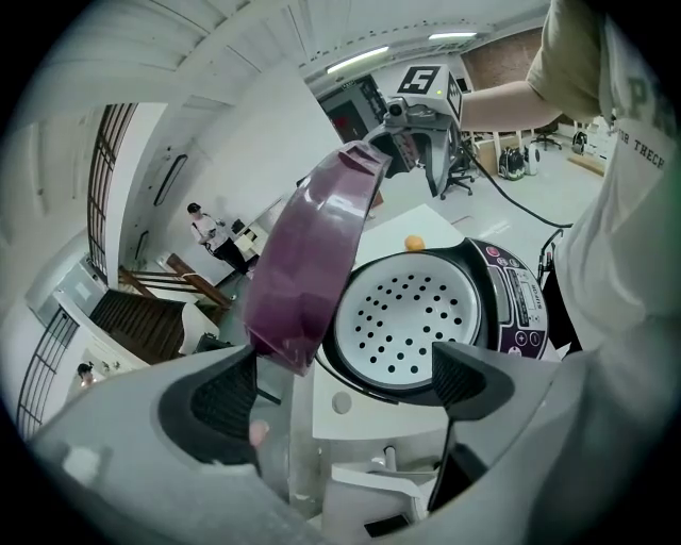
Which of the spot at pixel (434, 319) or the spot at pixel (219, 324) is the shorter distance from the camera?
The spot at pixel (434, 319) is in front.
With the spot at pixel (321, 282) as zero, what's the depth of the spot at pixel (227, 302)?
About 2.32 metres.
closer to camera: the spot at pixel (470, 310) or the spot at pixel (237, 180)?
Going with the spot at pixel (470, 310).
